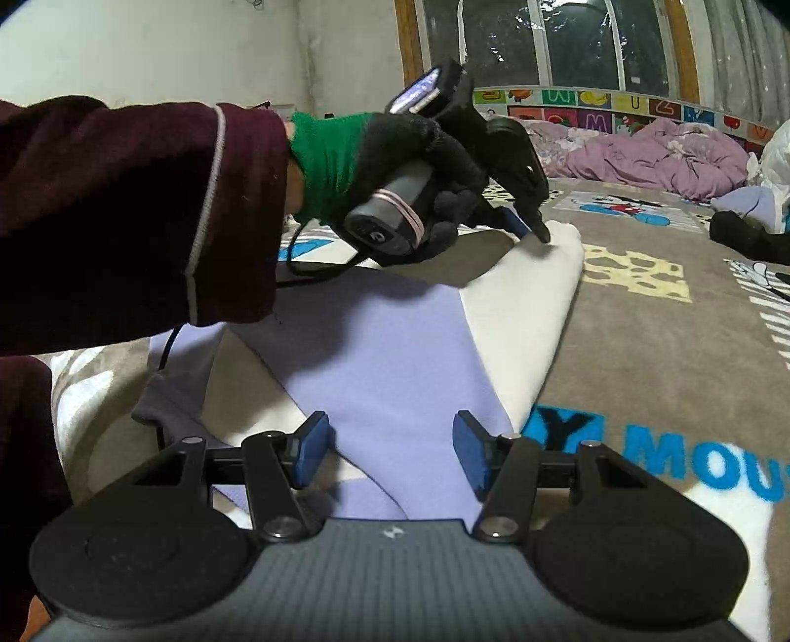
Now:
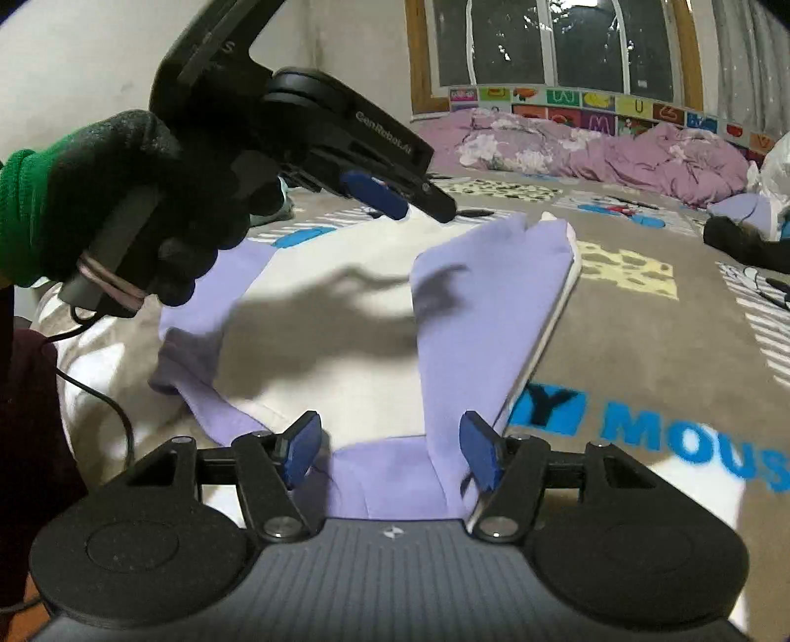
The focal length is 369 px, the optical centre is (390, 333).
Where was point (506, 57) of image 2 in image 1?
[500, 59]
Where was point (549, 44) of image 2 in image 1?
[542, 43]
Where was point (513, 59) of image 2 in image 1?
[506, 61]
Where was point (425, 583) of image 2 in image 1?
on the gripper
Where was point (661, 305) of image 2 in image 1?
[674, 310]
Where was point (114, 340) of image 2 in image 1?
[104, 367]
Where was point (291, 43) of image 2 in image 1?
[283, 54]
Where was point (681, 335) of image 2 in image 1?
[697, 342]
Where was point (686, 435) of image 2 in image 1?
[711, 458]
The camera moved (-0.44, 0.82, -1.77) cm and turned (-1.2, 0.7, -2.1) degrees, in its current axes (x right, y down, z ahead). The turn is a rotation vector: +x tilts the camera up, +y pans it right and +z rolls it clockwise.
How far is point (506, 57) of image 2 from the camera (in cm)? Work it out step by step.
Same point in image 1: (500, 59)
Lens distortion: too large to triangulate
Depth ≈ 136.2 cm
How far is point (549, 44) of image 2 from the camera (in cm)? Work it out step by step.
Same point in image 1: (542, 43)
Lens distortion: too large to triangulate
Depth ≈ 121.6 cm
